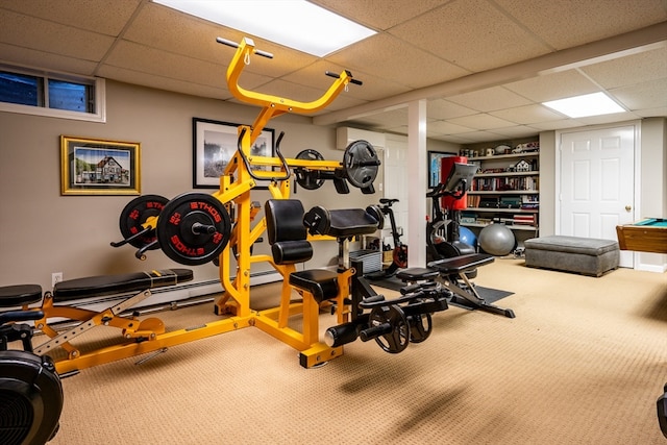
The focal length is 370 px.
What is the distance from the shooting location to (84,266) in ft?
11.0

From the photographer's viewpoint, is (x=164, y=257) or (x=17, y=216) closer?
(x=17, y=216)

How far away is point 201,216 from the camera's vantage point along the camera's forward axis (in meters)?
2.43

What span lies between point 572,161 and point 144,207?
242 inches

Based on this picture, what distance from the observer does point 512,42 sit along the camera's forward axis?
103 inches

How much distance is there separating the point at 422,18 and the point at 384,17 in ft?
0.78

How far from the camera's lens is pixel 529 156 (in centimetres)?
671

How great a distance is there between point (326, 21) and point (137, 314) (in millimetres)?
2243

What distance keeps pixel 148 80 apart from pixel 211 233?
6.22 ft

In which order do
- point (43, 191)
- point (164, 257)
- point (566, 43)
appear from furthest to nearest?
point (164, 257) > point (43, 191) > point (566, 43)

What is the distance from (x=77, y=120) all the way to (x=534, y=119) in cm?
542

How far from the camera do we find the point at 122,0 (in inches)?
80.0

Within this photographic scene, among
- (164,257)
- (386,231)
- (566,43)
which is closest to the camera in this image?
(566,43)

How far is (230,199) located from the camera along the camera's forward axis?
2826 mm

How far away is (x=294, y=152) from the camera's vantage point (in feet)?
15.8

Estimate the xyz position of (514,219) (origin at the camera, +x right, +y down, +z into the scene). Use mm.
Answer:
(3263, -56, 6742)

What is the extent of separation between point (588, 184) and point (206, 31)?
19.4ft

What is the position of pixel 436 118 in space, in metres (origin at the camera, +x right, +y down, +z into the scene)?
(1.40, -1.42, 5.09)

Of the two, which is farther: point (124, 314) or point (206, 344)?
point (124, 314)

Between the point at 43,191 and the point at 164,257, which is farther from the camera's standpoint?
the point at 164,257

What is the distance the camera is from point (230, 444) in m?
1.62

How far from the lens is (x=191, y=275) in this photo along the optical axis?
264 centimetres

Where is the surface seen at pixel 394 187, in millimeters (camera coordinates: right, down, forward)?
(975, -567, 5973)
